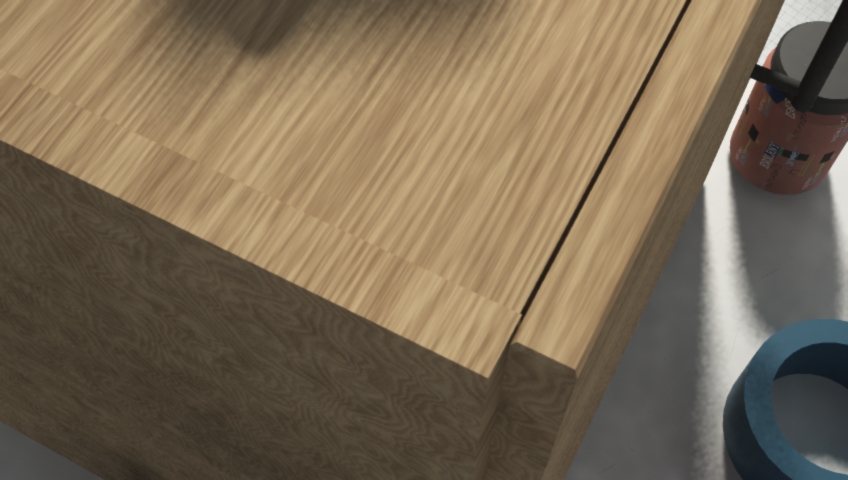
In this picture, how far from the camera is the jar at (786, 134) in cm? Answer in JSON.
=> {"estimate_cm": 65.3}
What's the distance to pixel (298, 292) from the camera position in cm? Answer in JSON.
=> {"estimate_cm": 21.1}
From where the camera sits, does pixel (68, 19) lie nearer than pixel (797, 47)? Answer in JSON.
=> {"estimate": true}
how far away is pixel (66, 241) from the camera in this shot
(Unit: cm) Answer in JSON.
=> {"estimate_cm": 26.1}
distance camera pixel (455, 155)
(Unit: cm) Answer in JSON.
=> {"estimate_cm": 22.3}
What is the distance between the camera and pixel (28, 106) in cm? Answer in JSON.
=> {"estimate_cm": 22.8}
